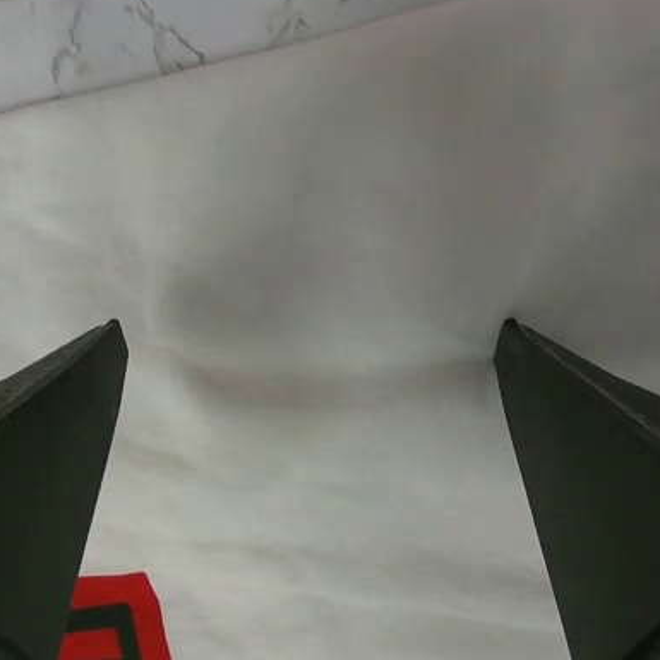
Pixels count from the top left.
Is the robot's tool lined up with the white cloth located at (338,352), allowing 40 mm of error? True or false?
True.
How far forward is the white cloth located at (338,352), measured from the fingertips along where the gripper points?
About 0.8 cm.
